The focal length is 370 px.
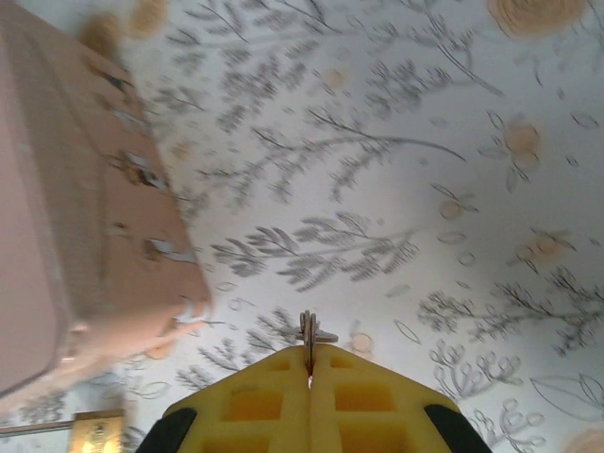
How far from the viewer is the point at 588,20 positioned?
15.5 centimetres

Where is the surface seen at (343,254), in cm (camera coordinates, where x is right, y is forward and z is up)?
(1.9, 18.0, -1.4)

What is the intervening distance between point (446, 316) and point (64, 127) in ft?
0.611

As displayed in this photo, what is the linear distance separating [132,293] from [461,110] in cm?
16.4

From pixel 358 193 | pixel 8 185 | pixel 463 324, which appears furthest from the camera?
pixel 358 193

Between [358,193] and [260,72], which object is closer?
[358,193]

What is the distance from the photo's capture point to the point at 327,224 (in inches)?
7.24

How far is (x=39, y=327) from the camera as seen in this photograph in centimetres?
12.3

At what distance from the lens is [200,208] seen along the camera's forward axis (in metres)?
0.209

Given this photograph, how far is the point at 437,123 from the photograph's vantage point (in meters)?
0.171

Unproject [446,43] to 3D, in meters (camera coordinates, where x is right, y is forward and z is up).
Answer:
(0.067, 0.173, 0.086)

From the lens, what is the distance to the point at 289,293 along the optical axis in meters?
0.187

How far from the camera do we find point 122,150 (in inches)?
7.49

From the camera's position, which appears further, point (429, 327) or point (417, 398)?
point (429, 327)

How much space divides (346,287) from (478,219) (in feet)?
0.219

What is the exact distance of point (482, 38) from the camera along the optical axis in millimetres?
168

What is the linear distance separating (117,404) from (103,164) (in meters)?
0.142

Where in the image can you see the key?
[309,332]
